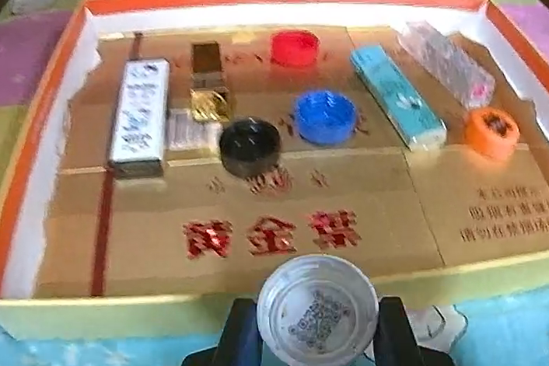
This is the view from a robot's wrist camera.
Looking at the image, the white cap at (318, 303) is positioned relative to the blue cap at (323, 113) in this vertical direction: down.
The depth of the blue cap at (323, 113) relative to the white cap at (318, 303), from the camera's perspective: farther.
